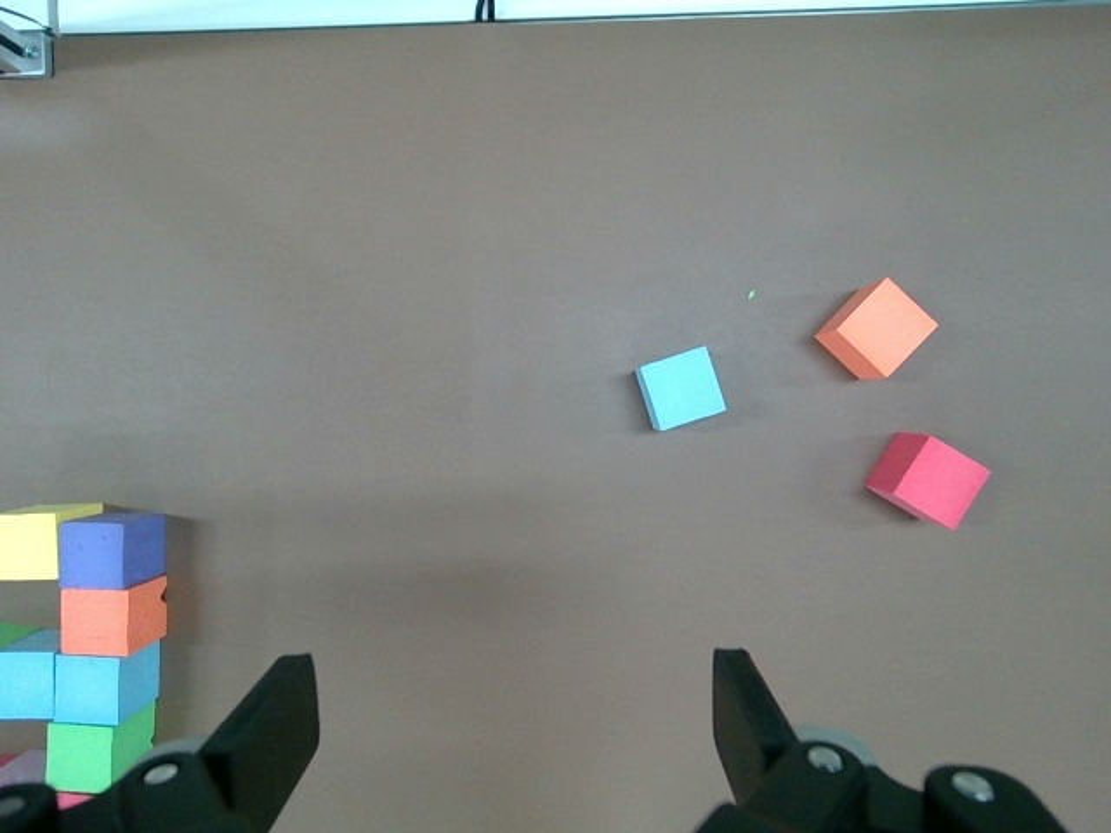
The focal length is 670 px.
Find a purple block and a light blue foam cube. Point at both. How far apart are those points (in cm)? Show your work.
Purple block: pixel (113, 550), depth ~ 59.0 cm
Light blue foam cube: pixel (681, 389), depth ~ 56.8 cm
Gap across the image ~ 51.8 cm
Depth gap = 59.0 - 56.8 = 2.2 cm
Distance = sqrt(gap across the image**2 + depth gap**2) = sqrt(51.8**2 + 2.2**2) = 51.8 cm
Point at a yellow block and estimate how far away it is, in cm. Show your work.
Position in the image: (28, 530)
Opposite edges: (50, 505), (53, 578)
Size in the image = sqrt((53 - 50)**2 + (578 - 505)**2) = 73 px
Real size ~ 6.6 cm
Distance = focal length * real size / size in the image = 670 * 6.6 / 73 = 60.6 cm
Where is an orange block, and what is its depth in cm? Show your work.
Position in the image: (874, 334)
Opposite edges: (845, 363), (908, 296)
Size in the image = sqrt((908 - 845)**2 + (363 - 296)**2) = 92 px
Real size ~ 7.5 cm
Distance = focal length * real size / size in the image = 670 * 7.5 / 92 = 54.6 cm
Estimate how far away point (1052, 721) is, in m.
0.624
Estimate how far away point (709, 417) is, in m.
0.629
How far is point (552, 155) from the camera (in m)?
0.629
